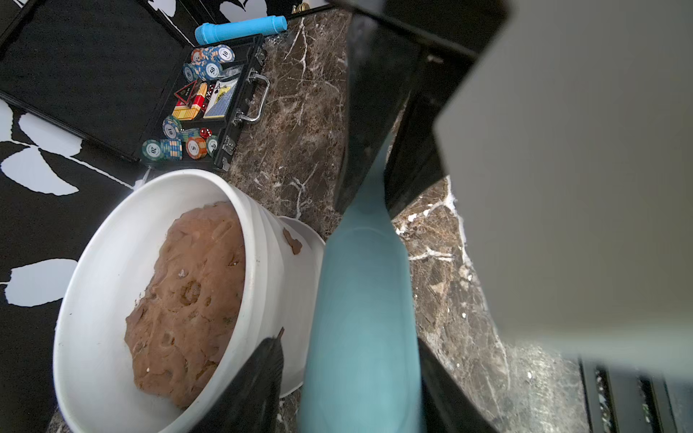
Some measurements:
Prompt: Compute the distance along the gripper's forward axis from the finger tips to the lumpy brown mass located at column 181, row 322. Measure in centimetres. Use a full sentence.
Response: To be level with the lumpy brown mass located at column 181, row 322, the gripper must still advance 9.9 cm.

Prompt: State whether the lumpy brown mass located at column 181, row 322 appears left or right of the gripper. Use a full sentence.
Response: Relative to my fingers, the lumpy brown mass located at column 181, row 322 is on my left.

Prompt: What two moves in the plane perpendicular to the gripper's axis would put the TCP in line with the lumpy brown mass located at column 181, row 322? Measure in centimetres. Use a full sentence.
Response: The sideways and vertical offset from the gripper's axis to the lumpy brown mass located at column 181, row 322 is 15.2 cm to the left and 10.6 cm down.

